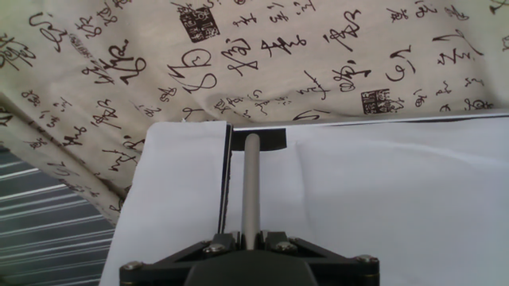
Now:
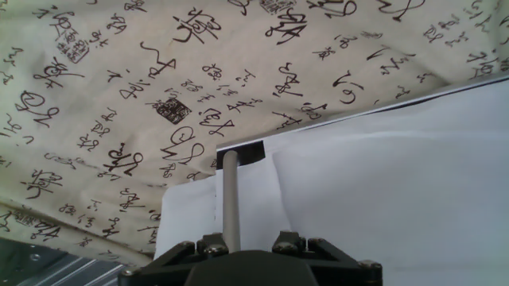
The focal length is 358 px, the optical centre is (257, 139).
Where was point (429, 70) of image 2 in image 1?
[484, 77]
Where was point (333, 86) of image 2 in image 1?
[390, 57]
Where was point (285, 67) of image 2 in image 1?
[352, 15]
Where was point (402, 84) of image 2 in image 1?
[447, 81]
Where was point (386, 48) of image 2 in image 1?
[458, 34]
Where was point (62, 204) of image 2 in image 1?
[26, 89]
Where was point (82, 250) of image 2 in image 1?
[29, 152]
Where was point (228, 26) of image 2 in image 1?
out of view
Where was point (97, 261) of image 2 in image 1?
[39, 172]
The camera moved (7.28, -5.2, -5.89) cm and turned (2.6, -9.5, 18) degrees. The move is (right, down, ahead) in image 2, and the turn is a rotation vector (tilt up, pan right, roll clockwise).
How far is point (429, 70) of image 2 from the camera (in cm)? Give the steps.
Same point in image 1: (484, 77)
Lens distortion: small
With the camera's turn undone = (484, 77) rotated by (-2.6, 9.5, -18) degrees = (540, 2)
Shift in x = 540 - 429 = 111 px
Pixels from centre = 540 - 257 = 283 px
Depth = (focal length · move right - pixels from centre · move ahead) / shift = (358 · 7.28 - 283 · (-5.89)) / 111 = (2606.24 - (-1666.87)) / 111 = 4273.11 / 111 = 38.5 cm
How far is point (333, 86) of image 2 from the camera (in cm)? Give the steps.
Same point in image 1: (390, 57)
Lens distortion: small
With the camera's turn undone = (390, 57) rotated by (-2.6, 9.5, -18) degrees = (427, 20)
Shift in x = 427 - 333 = 94 px
Pixels from centre = 427 - 257 = 170 px
Depth = (focal length · move right - pixels from centre · move ahead) / shift = (358 · 7.28 - 170 · (-5.89)) / 94 = (2606.24 - (-1001.3)) / 94 = 3607.54 / 94 = 38.4 cm
